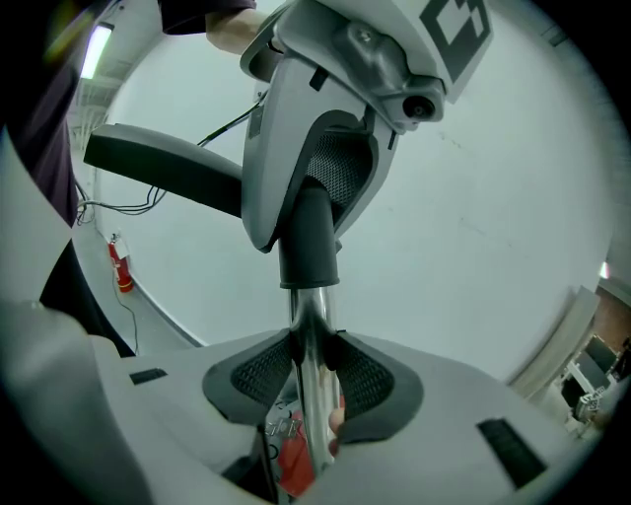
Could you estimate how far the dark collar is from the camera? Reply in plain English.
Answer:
10.5 centimeters.
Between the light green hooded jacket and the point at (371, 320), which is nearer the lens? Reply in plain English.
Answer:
There isn't a light green hooded jacket in this view.
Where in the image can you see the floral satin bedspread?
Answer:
I don't see a floral satin bedspread.
